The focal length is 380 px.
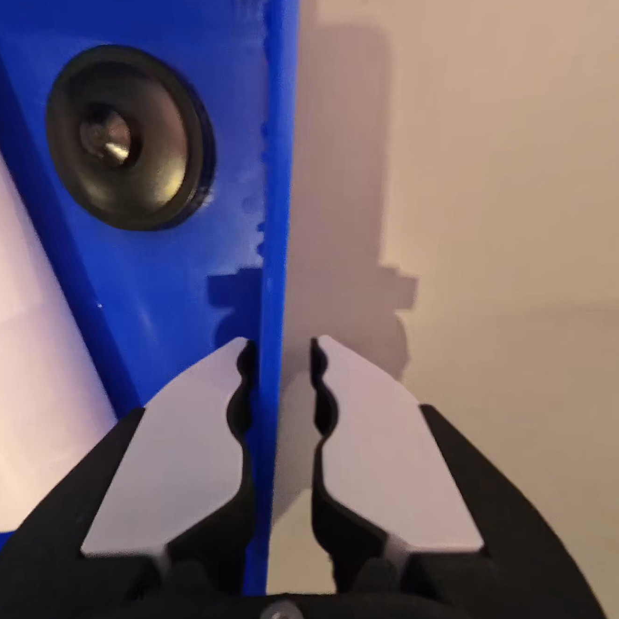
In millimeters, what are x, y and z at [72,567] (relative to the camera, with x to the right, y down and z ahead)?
(-39, 42, 53)

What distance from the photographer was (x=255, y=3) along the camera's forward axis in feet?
0.518

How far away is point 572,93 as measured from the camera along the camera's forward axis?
167 millimetres

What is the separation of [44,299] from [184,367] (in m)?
0.071

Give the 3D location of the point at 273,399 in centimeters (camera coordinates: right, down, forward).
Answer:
(-1.1, 2.8, 10.9)

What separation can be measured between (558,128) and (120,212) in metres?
0.180

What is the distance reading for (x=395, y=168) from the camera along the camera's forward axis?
0.573 ft

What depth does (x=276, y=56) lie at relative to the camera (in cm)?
9.4

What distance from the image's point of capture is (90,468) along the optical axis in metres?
0.071

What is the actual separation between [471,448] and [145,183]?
14.8 centimetres

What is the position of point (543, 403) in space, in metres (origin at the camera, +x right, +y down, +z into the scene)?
(0.121, 0.051, 0.198)

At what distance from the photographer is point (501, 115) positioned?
16.9cm

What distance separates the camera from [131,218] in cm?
15.9

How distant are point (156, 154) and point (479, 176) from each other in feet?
0.436

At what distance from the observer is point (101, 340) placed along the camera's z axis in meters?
0.194

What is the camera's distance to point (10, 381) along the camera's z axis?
14.4 cm

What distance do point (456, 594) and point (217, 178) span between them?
0.549 feet
